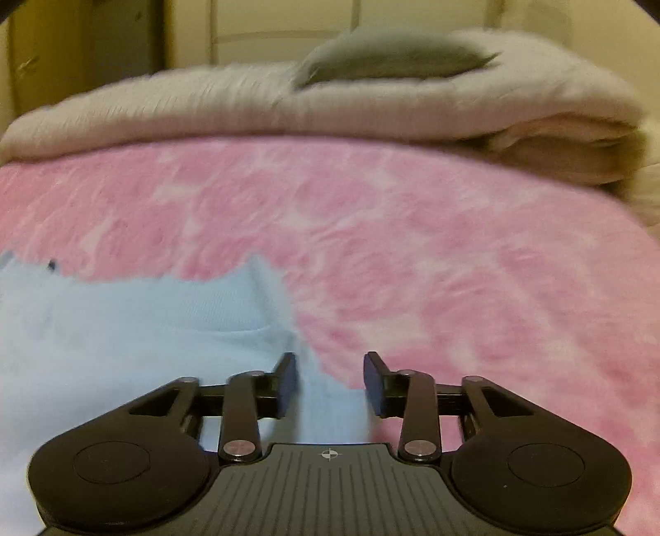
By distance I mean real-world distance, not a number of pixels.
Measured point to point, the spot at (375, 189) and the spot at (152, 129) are 19.8 inches apart.
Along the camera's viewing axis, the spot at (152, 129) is 20.1 inches out.
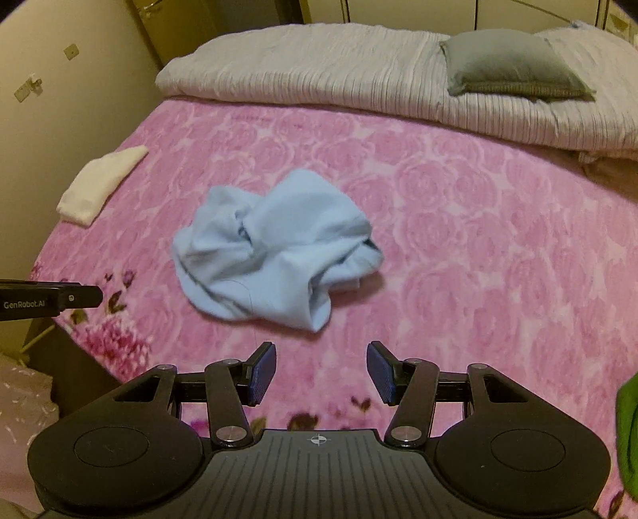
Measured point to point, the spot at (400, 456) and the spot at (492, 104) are 31.0 inches apart.
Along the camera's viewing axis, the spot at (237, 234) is 18.7 inches out.
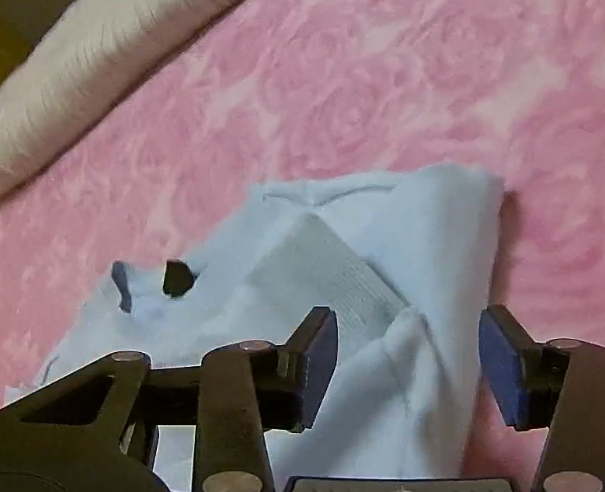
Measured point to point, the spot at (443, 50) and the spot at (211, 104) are 11.8 inches apart.
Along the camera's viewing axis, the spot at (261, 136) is 19.0 inches out.
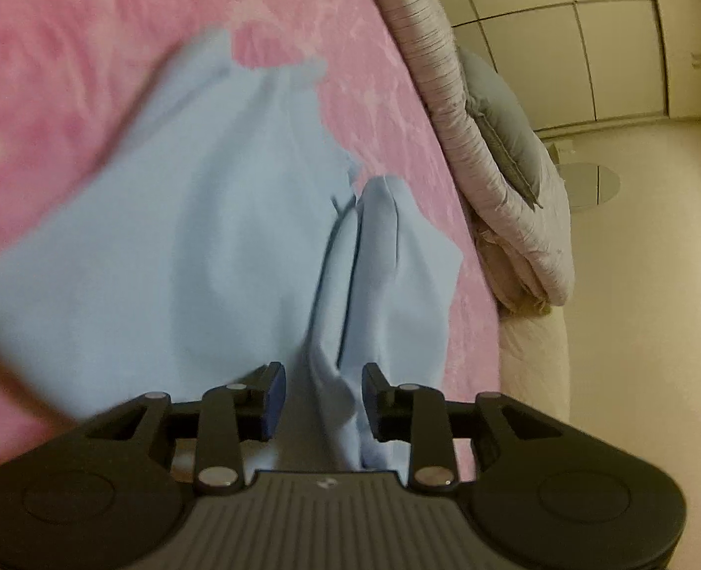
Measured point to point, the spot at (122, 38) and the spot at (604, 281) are 68.1 inches apart.
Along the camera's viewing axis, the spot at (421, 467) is 2.5 inches out.
